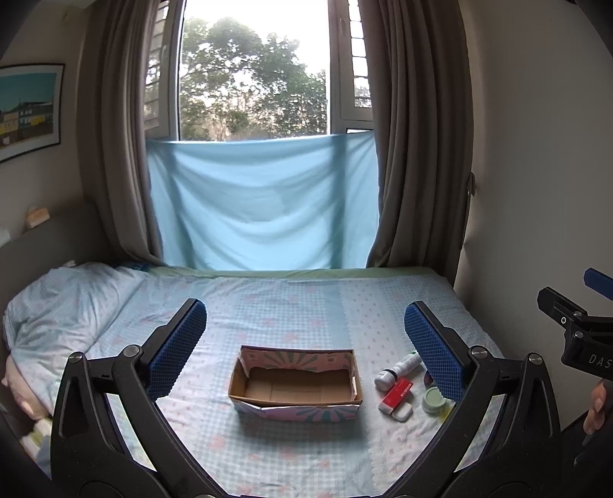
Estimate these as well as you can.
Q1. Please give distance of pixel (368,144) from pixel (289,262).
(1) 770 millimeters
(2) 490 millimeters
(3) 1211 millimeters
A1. 1

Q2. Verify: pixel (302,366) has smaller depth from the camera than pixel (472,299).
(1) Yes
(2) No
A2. 1

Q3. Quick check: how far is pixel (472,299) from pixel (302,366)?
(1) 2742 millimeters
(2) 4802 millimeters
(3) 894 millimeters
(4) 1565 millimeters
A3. 3

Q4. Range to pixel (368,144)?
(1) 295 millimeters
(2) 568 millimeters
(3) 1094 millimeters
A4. 3

